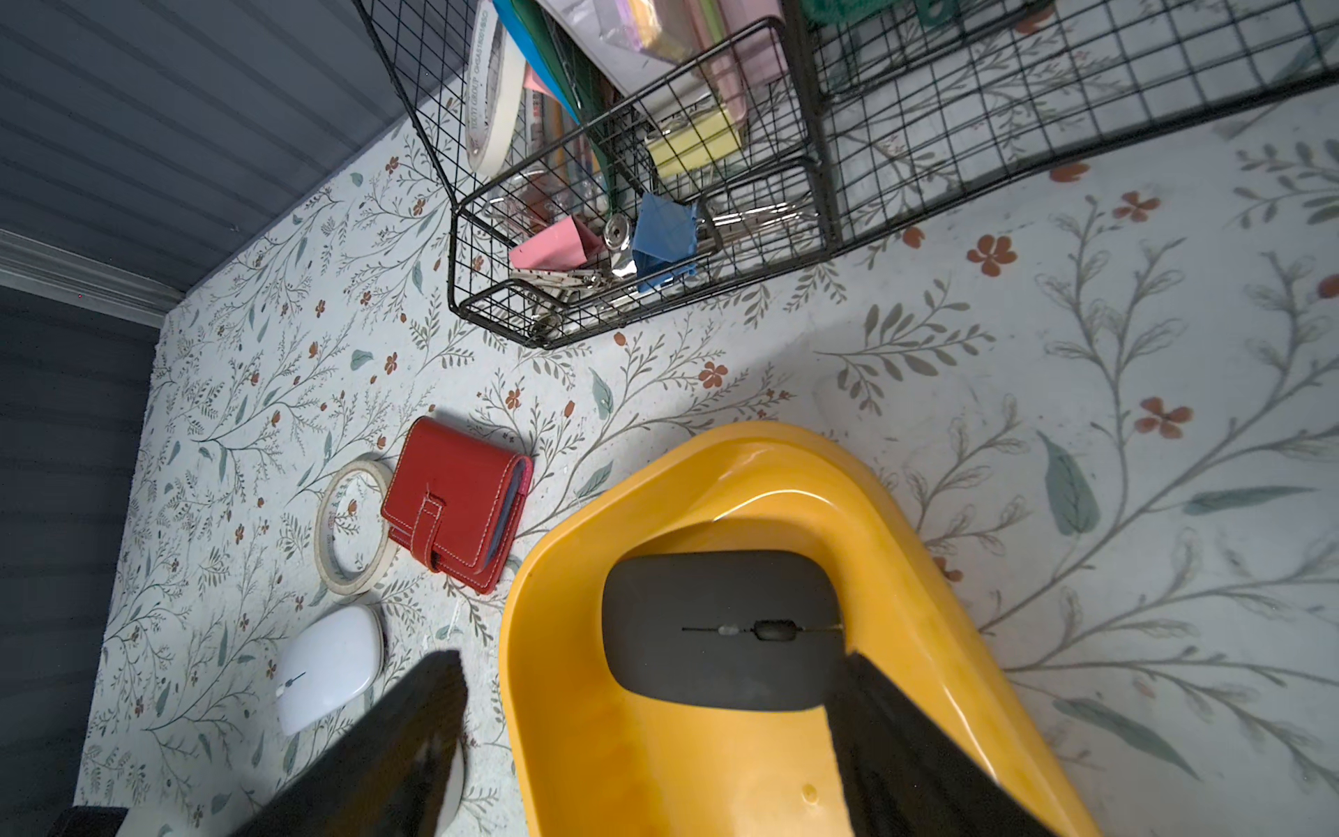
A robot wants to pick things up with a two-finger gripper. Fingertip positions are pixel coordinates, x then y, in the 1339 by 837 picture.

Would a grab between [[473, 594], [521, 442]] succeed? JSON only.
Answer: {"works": true}

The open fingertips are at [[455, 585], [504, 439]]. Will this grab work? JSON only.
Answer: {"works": true}

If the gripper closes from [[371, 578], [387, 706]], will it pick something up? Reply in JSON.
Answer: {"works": false, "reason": "slips"}

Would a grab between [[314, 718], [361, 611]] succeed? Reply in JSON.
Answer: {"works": false, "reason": "too_narrow"}

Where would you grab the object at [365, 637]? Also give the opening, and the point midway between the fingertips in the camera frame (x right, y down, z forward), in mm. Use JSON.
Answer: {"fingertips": [[331, 605], [344, 730]], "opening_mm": 78, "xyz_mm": [-217, 167, 327]}

